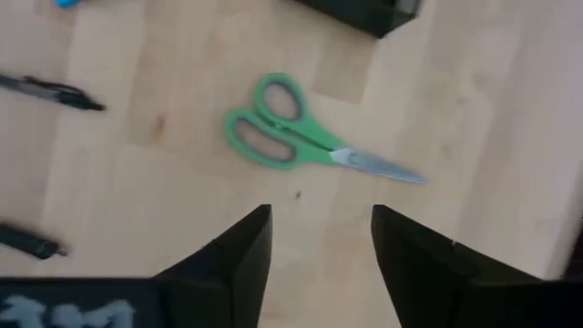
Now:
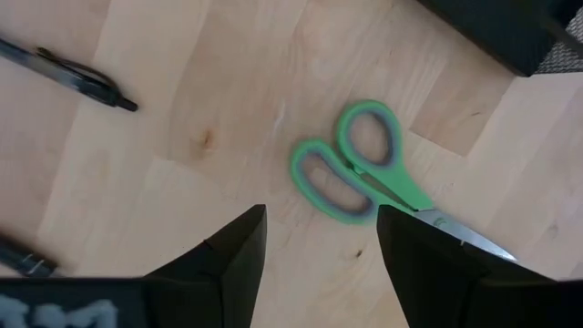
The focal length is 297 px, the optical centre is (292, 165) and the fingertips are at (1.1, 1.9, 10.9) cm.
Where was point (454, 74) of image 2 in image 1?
[334, 44]
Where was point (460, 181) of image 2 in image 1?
[360, 123]
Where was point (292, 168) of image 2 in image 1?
[229, 134]
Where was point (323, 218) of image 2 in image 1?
[263, 169]
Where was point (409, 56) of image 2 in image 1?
[296, 37]
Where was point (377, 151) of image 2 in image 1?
[290, 111]
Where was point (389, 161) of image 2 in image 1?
[301, 116]
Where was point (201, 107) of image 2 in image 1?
[152, 101]
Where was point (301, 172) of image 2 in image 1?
[237, 136]
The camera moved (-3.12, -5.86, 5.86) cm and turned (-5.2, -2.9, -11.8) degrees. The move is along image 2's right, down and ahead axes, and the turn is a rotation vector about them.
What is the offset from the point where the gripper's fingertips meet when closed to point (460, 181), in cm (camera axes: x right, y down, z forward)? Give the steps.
In image 1: (360, 123)
Lens distortion: small
With the camera's turn undone = (360, 123) rotated by (5.2, 2.9, 11.8) degrees = (387, 111)
Disparity in x = 387 - 460 = -73 px
Pixels from centre = 387 - 292 = 95 px
Depth = (focal length · move right - pixels from centre · move ahead) / disparity = (297 · (-3.12) - 95 · 5.86) / (-73) = (-926.64 - 556.7) / (-73) = -1483.34 / (-73) = 20.3 cm
Right of the camera = (x - centre x) · depth / focal length = (460 - 292) · 20.3 / 297 = 11.5 cm
Down from the camera = (y - centre y) · depth / focal length = (181 - 165) · 20.3 / 297 = 1.1 cm
Offset = (right, down, depth) - fingertips = (11.5, 1.1, 20.3) - (1.1, 1.9, 10.9) = (10.4, -0.8, 9.4) cm
Is that point where the fingertips would close? no
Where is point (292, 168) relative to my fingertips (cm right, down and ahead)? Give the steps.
In image 1: (229, 134)
Lens distortion: small
With the camera's turn undone = (229, 134) rotated by (5.2, 2.9, 11.8) degrees = (254, 96)
Disparity in y = 96 - 168 = -72 px
Pixels from centre = 96 - 165 = -69 px
Depth = (focal length · move down - pixels from centre · move ahead) / disparity = (297 · (-5.86) - (-69) · 5.86) / (-72) = (-1740.42 - (-404.34)) / (-72) = -1336.08 / (-72) = 18.6 cm
Right of the camera = (x - centre x) · depth / focal length = (292 - 292) · 18.6 / 297 = 0.0 cm
Down from the camera = (y - centre y) · depth / focal length = (168 - 165) · 18.6 / 297 = 0.2 cm
Offset = (right, down, depth) - fingertips = (0.0, 0.2, 18.6) - (1.1, 1.9, 10.9) = (-1.1, -1.7, 7.7) cm
Is that point where the fingertips would close? no
